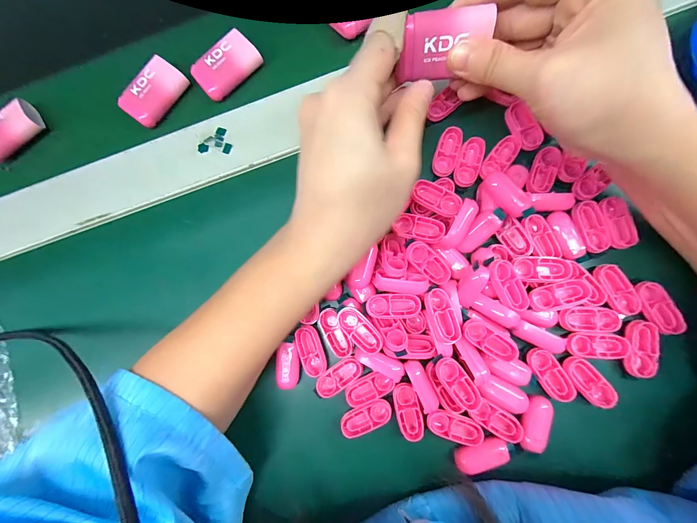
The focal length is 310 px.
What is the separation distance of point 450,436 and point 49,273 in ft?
1.130

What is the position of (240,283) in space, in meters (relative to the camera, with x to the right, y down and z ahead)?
(-0.058, 0.012, 0.166)

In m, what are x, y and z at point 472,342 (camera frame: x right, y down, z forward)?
(0.077, 0.050, 0.191)

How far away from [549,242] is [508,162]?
0.197ft

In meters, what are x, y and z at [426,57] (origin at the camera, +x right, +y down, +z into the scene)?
(0.044, -0.115, 0.174)

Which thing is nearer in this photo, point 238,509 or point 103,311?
point 238,509

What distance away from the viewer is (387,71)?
5.97 inches

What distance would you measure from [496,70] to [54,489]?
11.49 inches

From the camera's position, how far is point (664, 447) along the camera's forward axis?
0.190m

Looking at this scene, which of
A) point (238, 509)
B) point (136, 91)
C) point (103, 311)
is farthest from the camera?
point (103, 311)

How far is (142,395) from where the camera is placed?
0.152 m

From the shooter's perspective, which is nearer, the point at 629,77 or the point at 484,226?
the point at 629,77

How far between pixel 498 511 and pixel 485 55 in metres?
0.247

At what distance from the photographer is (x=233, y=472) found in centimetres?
17.3

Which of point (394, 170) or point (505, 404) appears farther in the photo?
point (505, 404)

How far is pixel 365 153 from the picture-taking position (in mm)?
143

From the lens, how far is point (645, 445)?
0.192 m

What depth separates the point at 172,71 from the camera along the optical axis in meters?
0.241

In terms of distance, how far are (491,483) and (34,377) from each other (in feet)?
1.114

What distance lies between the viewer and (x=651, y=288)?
0.637ft

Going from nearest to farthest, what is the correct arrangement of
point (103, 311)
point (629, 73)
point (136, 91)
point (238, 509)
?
point (629, 73), point (238, 509), point (136, 91), point (103, 311)

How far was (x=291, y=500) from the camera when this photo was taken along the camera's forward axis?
0.651 ft

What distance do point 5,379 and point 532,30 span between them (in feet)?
1.375
